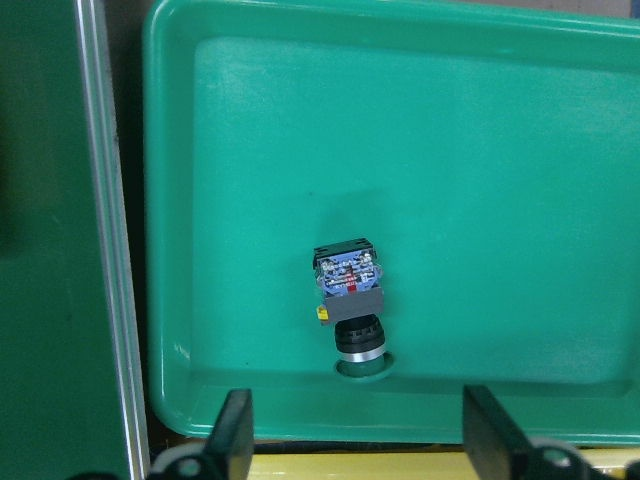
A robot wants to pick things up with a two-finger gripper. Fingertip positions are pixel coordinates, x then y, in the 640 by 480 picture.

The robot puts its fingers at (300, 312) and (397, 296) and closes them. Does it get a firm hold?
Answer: Yes

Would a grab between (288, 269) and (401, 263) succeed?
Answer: Yes

